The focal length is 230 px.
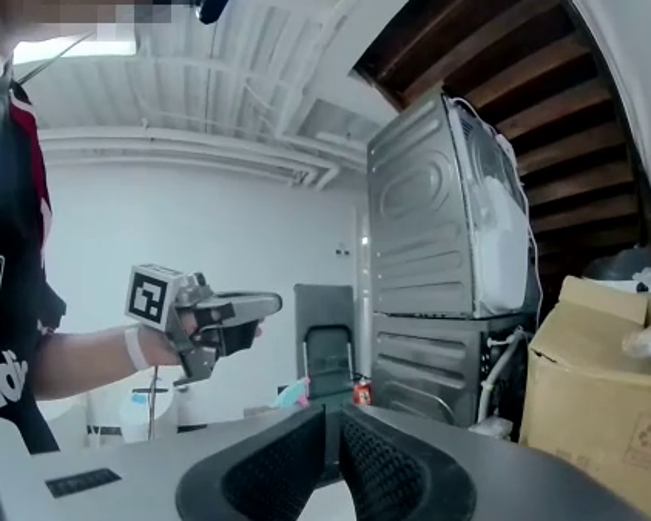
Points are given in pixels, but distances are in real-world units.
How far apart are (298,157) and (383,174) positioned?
1.320 meters

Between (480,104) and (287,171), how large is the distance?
184.7 cm

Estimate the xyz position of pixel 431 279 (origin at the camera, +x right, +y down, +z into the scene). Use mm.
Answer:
(351, 60, 727)

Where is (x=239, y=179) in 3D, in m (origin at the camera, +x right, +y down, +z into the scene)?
(-0.879, -0.838, 2.312)

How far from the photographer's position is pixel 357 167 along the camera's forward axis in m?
2.352

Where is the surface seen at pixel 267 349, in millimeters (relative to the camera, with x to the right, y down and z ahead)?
(-542, 808, 2028)

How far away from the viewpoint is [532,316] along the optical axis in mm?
662

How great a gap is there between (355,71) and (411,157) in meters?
1.024

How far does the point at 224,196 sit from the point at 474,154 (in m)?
2.161

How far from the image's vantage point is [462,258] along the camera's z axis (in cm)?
63.4

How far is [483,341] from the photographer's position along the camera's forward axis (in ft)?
1.785

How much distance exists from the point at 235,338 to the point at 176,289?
0.366 feet

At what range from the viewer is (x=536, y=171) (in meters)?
1.239

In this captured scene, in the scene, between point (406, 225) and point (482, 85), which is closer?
point (406, 225)

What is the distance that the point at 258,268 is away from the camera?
2199 millimetres

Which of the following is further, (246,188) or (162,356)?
(246,188)

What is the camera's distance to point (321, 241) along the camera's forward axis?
2521mm

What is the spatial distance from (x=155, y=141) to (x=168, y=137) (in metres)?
0.169

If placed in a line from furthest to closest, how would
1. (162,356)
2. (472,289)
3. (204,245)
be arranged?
(204,245), (472,289), (162,356)

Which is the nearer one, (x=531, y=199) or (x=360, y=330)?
(x=531, y=199)

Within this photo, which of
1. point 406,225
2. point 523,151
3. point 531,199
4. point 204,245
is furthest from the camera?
point 204,245

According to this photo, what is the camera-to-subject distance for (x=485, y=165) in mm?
711

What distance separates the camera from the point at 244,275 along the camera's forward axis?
213.6 centimetres
